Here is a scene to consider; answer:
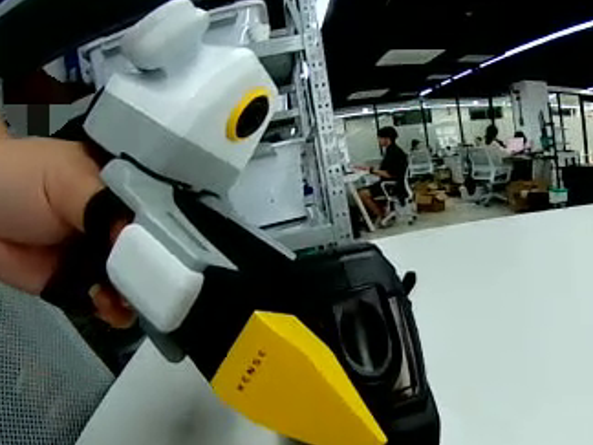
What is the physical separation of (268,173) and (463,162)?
4.663 meters

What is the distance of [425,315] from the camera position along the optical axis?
26.9 centimetres

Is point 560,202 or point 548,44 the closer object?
point 560,202

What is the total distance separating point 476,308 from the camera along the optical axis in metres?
0.258

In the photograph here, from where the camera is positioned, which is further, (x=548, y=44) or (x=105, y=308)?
(x=548, y=44)

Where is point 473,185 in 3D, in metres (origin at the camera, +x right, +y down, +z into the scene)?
(2.392, -0.587, 4.990)

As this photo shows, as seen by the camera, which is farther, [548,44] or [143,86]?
[548,44]

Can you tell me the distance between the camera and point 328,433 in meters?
0.089

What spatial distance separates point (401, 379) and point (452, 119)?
599.1cm

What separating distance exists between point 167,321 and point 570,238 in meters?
0.460

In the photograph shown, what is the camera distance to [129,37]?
0.149 metres

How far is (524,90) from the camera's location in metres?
4.914

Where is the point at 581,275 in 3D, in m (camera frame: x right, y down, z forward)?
(0.244, 0.035, 0.270)

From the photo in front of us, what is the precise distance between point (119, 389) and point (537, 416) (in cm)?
28.8

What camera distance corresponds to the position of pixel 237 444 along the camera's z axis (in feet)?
0.560

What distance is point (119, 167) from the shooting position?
137 millimetres

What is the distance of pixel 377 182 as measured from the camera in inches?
175.76

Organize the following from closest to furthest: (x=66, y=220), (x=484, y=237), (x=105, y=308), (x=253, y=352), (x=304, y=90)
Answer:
(x=253, y=352) < (x=66, y=220) < (x=105, y=308) < (x=484, y=237) < (x=304, y=90)

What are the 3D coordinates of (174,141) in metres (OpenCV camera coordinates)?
(-0.049, -0.033, 0.148)

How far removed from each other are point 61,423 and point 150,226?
0.716ft

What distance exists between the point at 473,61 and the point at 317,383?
238.98 inches

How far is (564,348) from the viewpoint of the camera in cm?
17.4

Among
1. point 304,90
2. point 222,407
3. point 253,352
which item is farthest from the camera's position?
point 304,90
